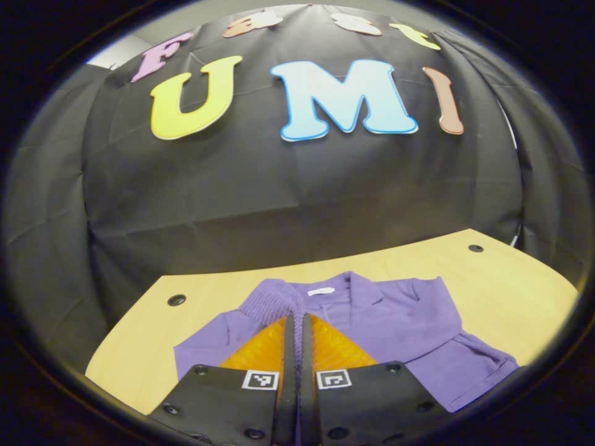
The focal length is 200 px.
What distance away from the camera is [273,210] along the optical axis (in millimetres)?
532

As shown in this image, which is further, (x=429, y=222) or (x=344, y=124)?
(x=429, y=222)

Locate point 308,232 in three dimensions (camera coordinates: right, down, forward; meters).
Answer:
(0.032, 0.031, 0.556)

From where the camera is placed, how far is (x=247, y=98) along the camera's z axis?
455 millimetres

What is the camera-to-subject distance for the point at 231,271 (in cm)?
58.7

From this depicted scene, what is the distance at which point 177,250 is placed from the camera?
568mm

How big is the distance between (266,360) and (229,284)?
19.03 inches

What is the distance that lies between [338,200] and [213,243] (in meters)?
0.39

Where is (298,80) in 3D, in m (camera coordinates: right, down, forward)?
(0.003, -0.454, 0.421)

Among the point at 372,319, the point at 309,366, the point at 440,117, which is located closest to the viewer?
the point at 309,366

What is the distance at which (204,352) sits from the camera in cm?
23.4

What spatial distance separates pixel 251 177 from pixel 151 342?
0.53 m

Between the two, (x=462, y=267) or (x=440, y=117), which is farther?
(x=440, y=117)

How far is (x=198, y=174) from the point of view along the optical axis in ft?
1.67

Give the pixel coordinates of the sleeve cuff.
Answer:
(272, 300)

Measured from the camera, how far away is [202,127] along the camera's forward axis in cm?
47.9

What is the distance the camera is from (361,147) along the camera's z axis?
48.1 cm

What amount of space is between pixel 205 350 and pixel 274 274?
1.064ft
